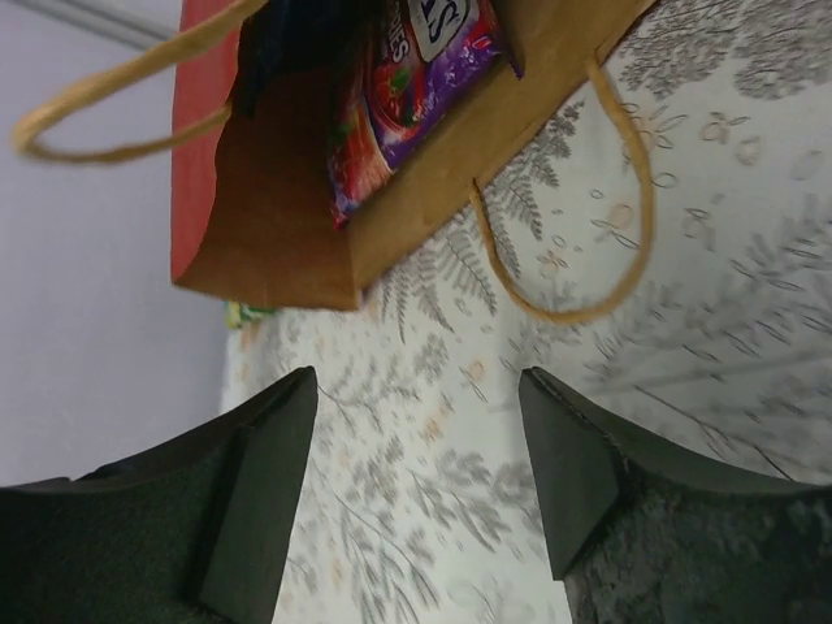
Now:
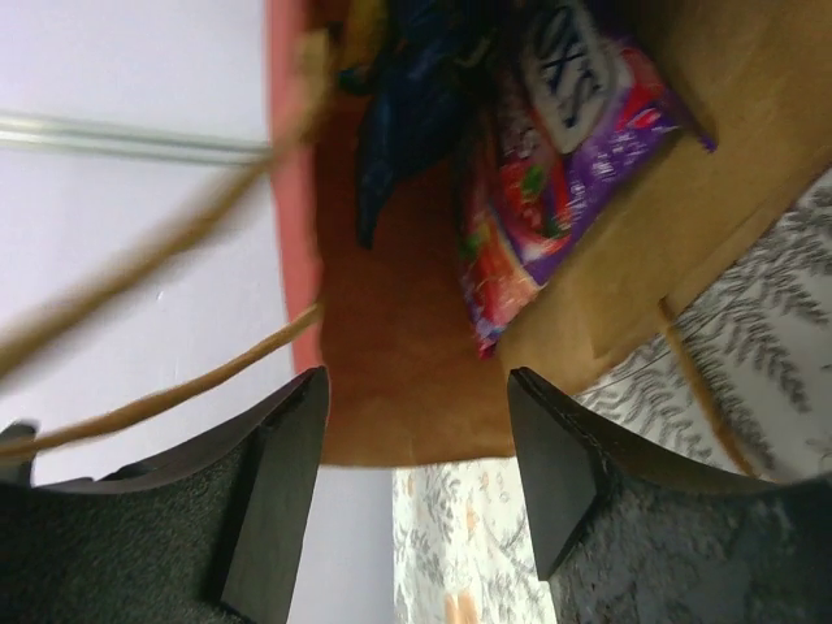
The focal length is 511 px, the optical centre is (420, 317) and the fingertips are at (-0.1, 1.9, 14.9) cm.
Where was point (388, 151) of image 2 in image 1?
[282, 33]
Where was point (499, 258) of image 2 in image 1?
[364, 140]
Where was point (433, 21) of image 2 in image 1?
out of view
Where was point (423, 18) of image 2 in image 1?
out of view
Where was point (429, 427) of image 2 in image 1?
[283, 279]
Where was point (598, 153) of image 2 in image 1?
[448, 64]
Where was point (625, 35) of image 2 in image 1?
out of view
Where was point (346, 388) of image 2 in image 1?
[217, 231]
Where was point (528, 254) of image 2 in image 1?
[387, 138]
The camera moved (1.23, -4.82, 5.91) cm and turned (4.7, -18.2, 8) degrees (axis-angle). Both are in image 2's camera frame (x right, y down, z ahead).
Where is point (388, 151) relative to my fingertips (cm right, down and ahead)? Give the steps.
Match in image 1: (282, 33)
Lens distortion: too large to triangulate
Depth by eye ≈ 24.8 cm
Right of the camera = (x − centre x) × depth ÷ focal length = (388 − 420) × 24.8 ÷ 511 = -1.6 cm
Down from the camera = (y − centre y) × depth ÷ focal length = (151 − 317) × 24.8 ÷ 511 = -8.1 cm
Offset = (right, down, depth) − fingertips = (-1.6, -8.1, 24.8) − (-0.1, 1.9, 14.9) = (-1.5, -10.0, 9.9) cm
Between the fingers? no
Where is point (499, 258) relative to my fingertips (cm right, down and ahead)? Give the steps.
Match in image 1: (364, 140)
Lens distortion: small
Without the rotation = (364, 140) rotated by (-4.7, 18.2, -8) degrees = (506, 183)
Parallax in y = 183 − 258 = -75 px
Pixels from centre = 183 − 317 = -134 px
Depth = (focal length × move down − pixels from centre × move ahead) ÷ parallax = (511 × (-4.82) − (-134) × 5.91) ÷ (-75) = (-2463.02 − (-791.94)) ÷ (-75) = -1671.08 ÷ (-75) = 22.3 cm
Right of the camera = (x − centre x) × depth ÷ focal length = (499 − 420) × 22.3 ÷ 511 = 3.4 cm
Down from the camera = (y − centre y) × depth ÷ focal length = (258 − 317) × 22.3 ÷ 511 = -2.6 cm
Offset = (right, down, depth) − fingertips = (3.4, -2.6, 22.3) − (-0.1, 1.9, 14.9) = (3.5, -4.5, 7.4) cm
Between the fingers? no
